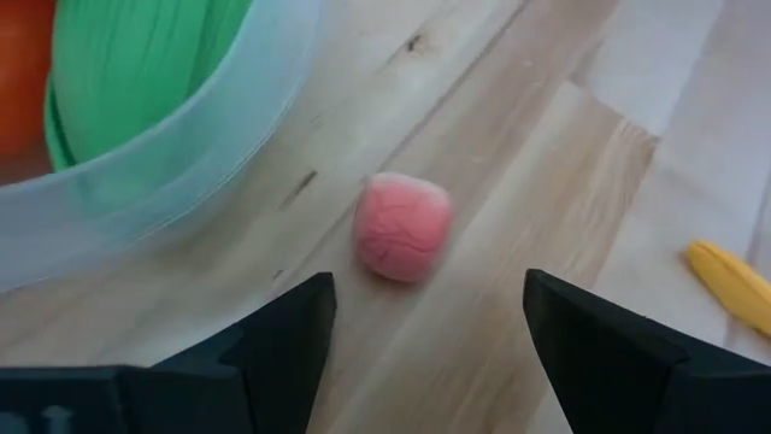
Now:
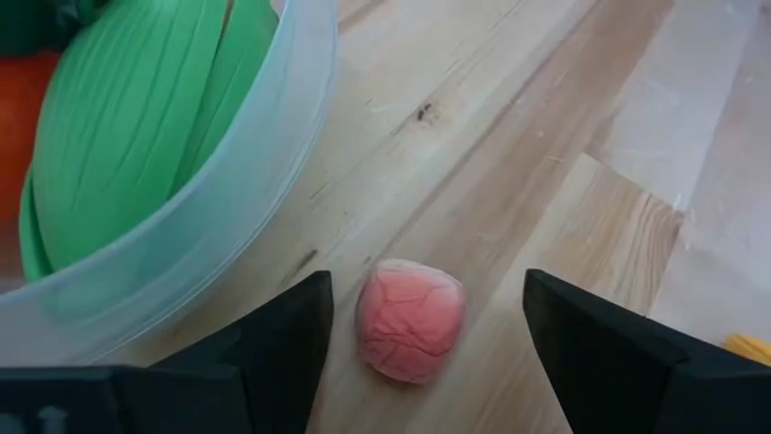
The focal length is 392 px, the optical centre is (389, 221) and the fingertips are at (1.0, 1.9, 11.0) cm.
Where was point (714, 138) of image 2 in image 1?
[693, 68]
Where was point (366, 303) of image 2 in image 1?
[364, 209]
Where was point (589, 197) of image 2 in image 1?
[572, 122]
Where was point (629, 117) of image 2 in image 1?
[613, 46]
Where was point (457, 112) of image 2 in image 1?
[447, 42]
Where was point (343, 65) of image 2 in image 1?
out of view
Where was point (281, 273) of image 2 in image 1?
[284, 192]
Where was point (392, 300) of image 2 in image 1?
[386, 205]
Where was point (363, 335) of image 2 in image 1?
[361, 239]
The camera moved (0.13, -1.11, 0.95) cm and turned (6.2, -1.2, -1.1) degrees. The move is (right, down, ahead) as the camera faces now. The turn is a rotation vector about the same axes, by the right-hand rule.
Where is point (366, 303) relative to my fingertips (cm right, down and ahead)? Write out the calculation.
Match in image 1: (364, 209)
Lens distortion: small
Corrected for the turn = (364, 209) rotated by (-6.2, 1.2, 1.1) degrees = (372, 251)
Disparity in y = 251 − 303 = -52 px
Pixels from centre = 251 − 221 = 30 px
Depth = (focal length × move down − pixels from centre × move ahead) / disparity = (392 × (-1.11) − 30 × 0.95) / (-52) = (-435.12 − 28.5) / (-52) = -463.62 / (-52) = 8.9 cm
Right of the camera = (x − centre x) × depth / focal length = (366 − 389) × 8.9 / 392 = -0.5 cm
Down from the camera = (y − centre y) × depth / focal length = (303 − 221) × 8.9 / 392 = 1.9 cm
Offset = (right, down, depth) − fingertips = (-0.5, 1.9, 8.9) − (1.0, 1.9, 11.0) = (-1.5, 0.0, -2.1) cm
Between the fingers? yes
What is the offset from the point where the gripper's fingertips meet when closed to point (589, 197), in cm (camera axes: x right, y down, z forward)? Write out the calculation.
Match in image 1: (572, 122)
Lens distortion: small
Corrected for the turn = (572, 122) rotated by (-6.2, 1.2, 1.1) degrees = (580, 169)
Disparity in y = 169 − 197 = -28 px
Pixels from centre = 169 − 221 = -52 px
Depth = (focal length × move down − pixels from centre × move ahead) / disparity = (392 × (-1.11) − (-52) × 0.95) / (-28) = (-435.12 − (-49.4)) / (-28) = -385.72 / (-28) = 13.8 cm
Right of the camera = (x − centre x) × depth / focal length = (589 − 389) × 13.8 / 392 = 7.0 cm
Down from the camera = (y − centre y) × depth / focal length = (197 − 221) × 13.8 / 392 = -0.8 cm
Offset = (right, down, depth) − fingertips = (7.0, -0.8, 13.8) − (1.0, 1.9, 11.0) = (6.0, -2.7, 2.8) cm
Between the fingers? no
